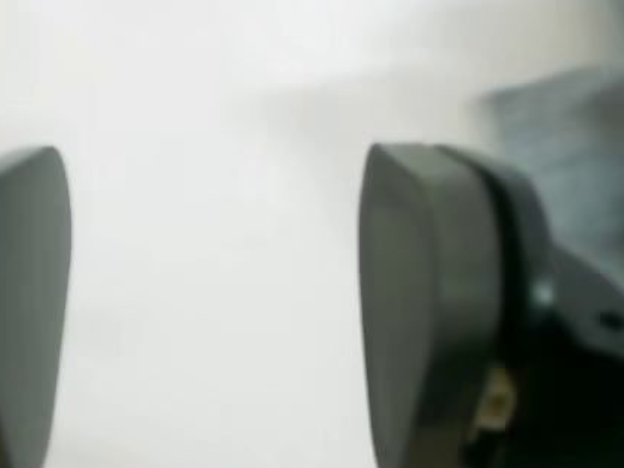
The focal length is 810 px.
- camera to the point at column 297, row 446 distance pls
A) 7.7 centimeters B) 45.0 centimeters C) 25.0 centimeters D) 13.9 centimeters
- C)
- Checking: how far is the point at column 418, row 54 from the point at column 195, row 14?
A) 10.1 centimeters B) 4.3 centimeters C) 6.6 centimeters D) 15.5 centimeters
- C)
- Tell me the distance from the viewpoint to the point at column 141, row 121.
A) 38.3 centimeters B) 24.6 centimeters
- B)
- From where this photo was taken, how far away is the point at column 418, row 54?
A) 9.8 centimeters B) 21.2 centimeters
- B)
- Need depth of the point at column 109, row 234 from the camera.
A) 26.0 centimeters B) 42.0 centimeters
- A)
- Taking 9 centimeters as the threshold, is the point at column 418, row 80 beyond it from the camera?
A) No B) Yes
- B)
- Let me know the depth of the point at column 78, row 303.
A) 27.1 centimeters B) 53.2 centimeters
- A)
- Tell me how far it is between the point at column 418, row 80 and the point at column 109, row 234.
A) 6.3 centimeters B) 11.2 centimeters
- B)
